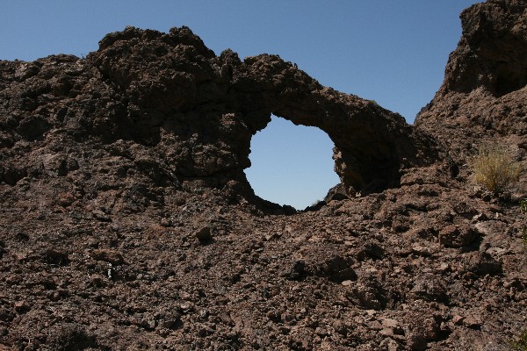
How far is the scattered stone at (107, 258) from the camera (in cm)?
634.0
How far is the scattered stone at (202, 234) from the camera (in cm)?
703.5
